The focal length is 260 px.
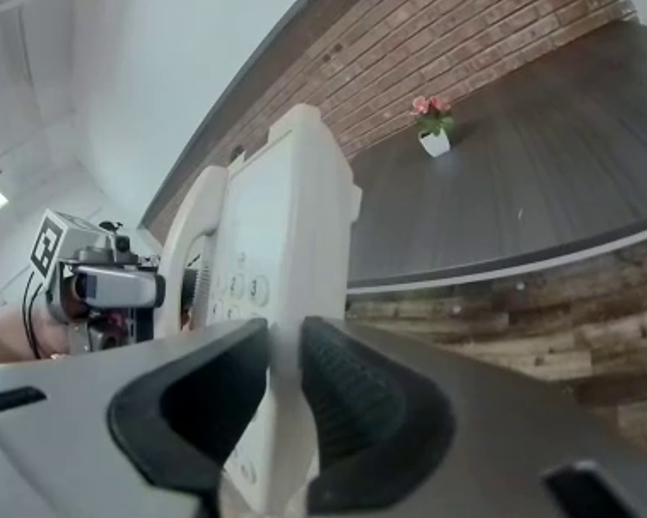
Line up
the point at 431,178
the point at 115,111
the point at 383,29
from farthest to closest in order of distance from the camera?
1. the point at 115,111
2. the point at 383,29
3. the point at 431,178

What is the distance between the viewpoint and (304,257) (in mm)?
123

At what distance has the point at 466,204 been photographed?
0.463 metres

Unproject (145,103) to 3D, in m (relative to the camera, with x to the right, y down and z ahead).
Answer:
(-1.286, -1.077, 1.352)

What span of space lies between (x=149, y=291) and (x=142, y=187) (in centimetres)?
307.4

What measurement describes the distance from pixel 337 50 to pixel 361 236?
0.827 m

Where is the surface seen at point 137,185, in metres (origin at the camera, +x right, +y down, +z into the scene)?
(-2.185, -0.774, 2.455)

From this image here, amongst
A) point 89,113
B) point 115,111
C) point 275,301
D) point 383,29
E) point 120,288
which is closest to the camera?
point 275,301

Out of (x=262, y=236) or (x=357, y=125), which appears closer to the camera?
(x=262, y=236)

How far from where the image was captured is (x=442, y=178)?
22.53 inches

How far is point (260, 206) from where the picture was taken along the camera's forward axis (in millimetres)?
137

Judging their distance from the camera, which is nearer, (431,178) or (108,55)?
(431,178)

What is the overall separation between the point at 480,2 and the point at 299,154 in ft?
3.371

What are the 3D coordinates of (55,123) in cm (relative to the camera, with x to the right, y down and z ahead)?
(-341.5, -151.6, 190.6)

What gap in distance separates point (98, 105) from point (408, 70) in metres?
2.799

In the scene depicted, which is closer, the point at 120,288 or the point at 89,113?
the point at 120,288

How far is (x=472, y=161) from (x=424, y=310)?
0.913 meters

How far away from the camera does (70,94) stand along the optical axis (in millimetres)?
1718

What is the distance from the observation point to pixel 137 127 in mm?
1615

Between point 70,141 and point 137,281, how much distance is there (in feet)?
15.075

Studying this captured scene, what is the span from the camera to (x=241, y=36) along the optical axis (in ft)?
2.612

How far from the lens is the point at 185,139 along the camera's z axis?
4.829 feet

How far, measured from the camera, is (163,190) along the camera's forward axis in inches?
97.29
